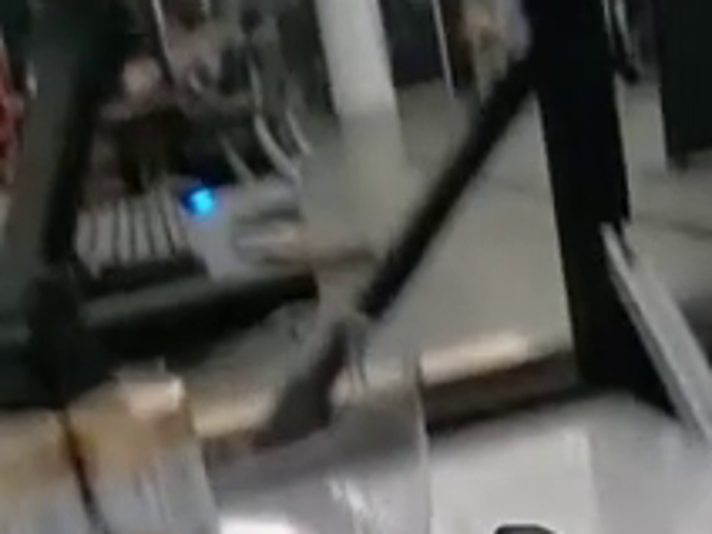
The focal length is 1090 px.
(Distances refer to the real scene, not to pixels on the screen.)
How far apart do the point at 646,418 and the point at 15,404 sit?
38.0cm

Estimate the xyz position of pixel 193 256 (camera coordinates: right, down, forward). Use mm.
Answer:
(-163, -10, 1075)

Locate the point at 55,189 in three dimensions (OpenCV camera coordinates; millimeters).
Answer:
(-192, -50, 681)

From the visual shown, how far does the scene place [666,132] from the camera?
4.57 m

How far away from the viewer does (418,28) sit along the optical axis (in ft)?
14.88

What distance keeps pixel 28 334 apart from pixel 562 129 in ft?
1.13

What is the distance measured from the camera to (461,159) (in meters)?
0.70

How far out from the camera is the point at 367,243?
1069 mm

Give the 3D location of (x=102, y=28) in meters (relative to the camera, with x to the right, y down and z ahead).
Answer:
(-0.169, -0.158, 0.720)

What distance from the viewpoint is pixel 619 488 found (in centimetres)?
61.1

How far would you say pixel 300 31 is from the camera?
4.41 m

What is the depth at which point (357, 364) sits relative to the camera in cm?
65.5

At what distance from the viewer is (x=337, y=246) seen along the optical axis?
3.522 feet

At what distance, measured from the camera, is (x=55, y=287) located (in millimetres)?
643
